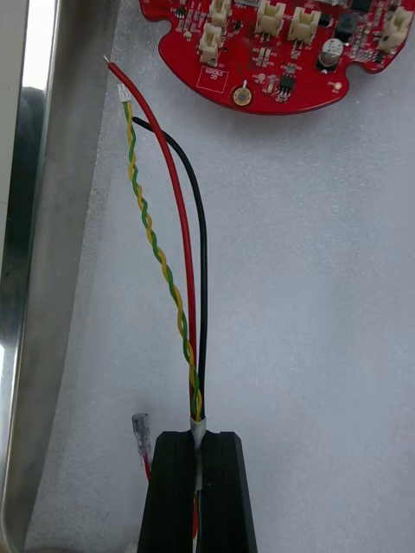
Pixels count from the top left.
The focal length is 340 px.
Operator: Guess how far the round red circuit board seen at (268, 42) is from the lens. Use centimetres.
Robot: The round red circuit board seen at (268, 42) sits about 11.1 cm away.
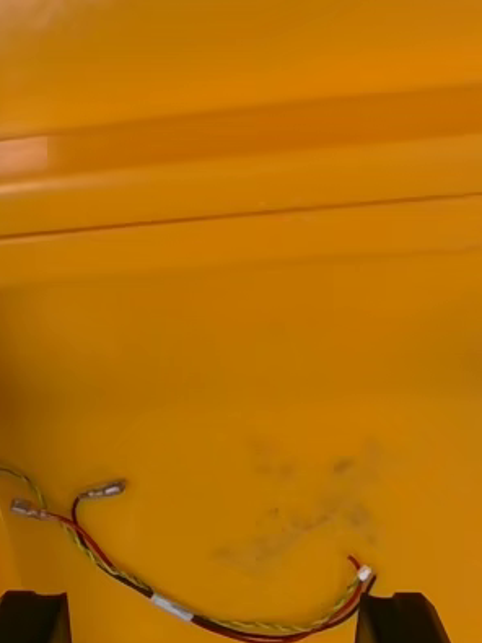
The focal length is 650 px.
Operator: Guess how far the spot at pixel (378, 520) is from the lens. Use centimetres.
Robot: The spot at pixel (378, 520) sits about 28.7 cm away.
